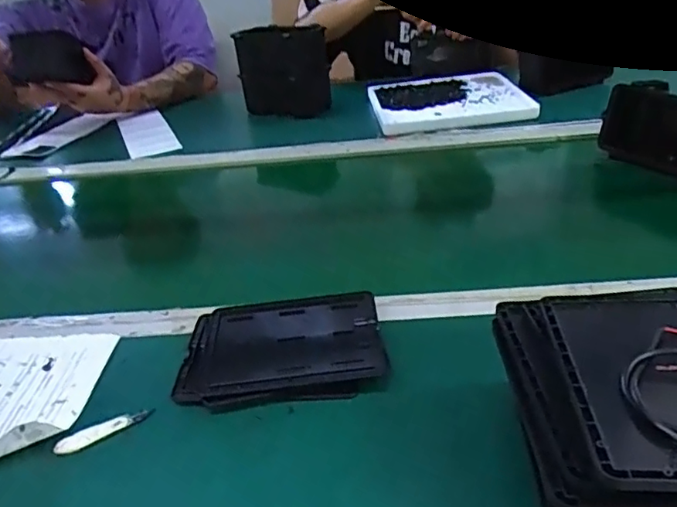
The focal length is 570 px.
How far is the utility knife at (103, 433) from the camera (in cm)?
47.9
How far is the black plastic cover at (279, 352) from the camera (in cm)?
53.9
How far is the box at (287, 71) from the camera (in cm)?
115.2
